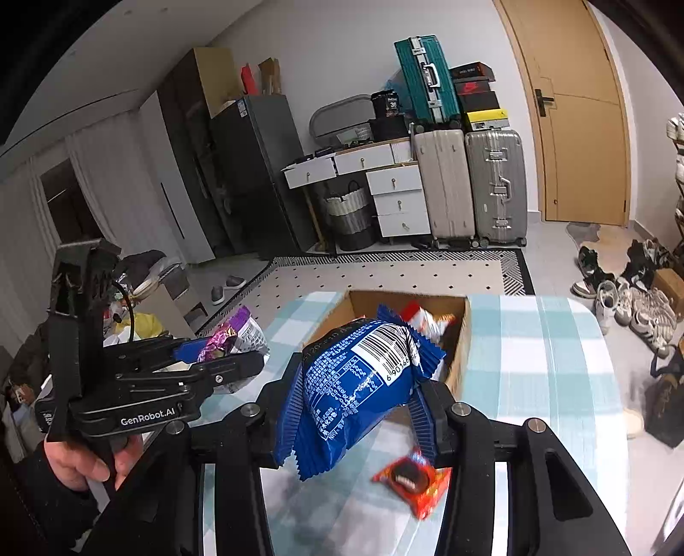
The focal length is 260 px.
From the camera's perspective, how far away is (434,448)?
65mm

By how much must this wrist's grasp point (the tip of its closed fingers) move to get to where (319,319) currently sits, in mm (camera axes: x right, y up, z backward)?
(-83, -27, -519)

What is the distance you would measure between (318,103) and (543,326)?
7.661ft

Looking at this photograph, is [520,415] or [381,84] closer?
[520,415]

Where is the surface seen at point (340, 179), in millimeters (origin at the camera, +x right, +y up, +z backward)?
(-108, 967, -2066)

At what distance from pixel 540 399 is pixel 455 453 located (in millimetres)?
371

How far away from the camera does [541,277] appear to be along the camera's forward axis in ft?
4.525

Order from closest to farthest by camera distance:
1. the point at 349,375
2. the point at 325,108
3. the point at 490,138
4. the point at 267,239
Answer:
1. the point at 349,375
2. the point at 490,138
3. the point at 325,108
4. the point at 267,239

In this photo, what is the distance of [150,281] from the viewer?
46.14 inches

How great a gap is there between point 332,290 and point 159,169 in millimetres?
2983

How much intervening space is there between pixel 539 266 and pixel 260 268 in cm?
239.0

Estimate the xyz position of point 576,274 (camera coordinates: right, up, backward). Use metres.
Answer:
(1.502, 0.128, -1.271)

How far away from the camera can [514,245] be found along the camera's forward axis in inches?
68.56

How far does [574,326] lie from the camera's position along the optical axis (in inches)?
14.96

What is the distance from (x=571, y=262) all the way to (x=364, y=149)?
1.724 meters

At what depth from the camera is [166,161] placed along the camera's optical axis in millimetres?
2369

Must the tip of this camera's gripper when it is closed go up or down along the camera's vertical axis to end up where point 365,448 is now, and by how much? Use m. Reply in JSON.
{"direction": "down", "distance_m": 0.185}

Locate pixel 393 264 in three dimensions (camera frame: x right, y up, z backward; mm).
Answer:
(305, 219, -1962)

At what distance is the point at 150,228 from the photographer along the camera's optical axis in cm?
266.1

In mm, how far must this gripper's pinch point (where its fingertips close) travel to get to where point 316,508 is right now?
286

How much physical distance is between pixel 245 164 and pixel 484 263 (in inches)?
80.83

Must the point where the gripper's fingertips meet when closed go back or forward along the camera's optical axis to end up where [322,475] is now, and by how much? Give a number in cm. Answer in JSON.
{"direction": "forward", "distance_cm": 17.5}

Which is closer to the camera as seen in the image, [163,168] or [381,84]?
[381,84]

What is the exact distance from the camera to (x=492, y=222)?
1.689 metres

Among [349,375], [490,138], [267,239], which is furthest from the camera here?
[267,239]

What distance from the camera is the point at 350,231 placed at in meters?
2.167

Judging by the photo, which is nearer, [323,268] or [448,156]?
[448,156]
